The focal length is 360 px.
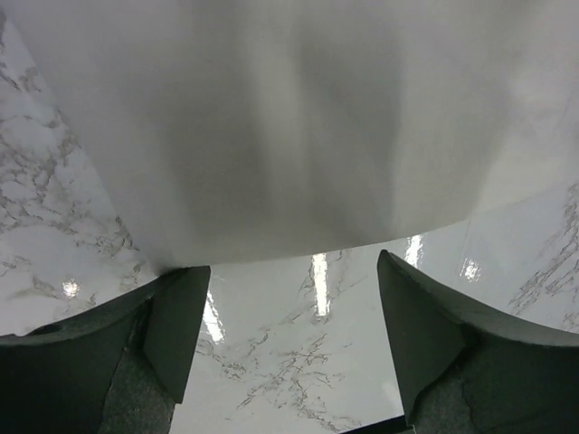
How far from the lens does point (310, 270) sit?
0.556ft

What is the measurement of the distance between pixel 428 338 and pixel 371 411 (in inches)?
9.15

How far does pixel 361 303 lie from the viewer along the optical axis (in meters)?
0.194

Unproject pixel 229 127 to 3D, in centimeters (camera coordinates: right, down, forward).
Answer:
(-2.2, -3.0, 11.9)

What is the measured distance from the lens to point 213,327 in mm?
178

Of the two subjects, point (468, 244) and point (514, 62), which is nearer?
point (514, 62)

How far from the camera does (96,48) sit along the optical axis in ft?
0.317

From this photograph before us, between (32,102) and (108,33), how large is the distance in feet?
0.100

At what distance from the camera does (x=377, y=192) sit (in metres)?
0.151

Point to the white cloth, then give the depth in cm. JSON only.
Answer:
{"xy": [289, 117], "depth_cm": 12.2}

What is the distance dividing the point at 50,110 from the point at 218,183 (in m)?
0.055

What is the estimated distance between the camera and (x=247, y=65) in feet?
0.355

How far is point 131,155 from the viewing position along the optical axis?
4.59 inches

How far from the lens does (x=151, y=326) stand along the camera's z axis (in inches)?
3.60

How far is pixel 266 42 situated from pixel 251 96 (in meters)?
0.017

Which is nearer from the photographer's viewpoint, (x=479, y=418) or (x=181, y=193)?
(x=479, y=418)

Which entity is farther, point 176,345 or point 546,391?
point 176,345

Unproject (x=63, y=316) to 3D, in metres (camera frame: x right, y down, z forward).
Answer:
(-0.099, 0.043, 0.151)
